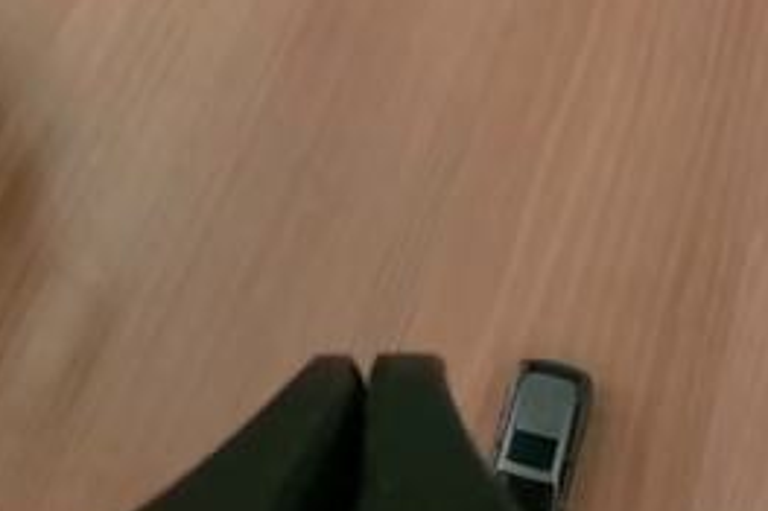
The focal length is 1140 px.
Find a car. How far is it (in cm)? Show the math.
Location: (547, 407)
Endpoints: (496, 438), (575, 459)
Apparent size = sqrt((575 - 496)^2 + (459 - 438)^2) = 82 px
Actual size ≈ 2.5 cm
Depth = focal length * actual size / apparent size = 1140 * 2.5 / 82 = 34.8 cm
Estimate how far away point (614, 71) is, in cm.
43.1
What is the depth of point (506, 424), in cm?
35.0
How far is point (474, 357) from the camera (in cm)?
37.7
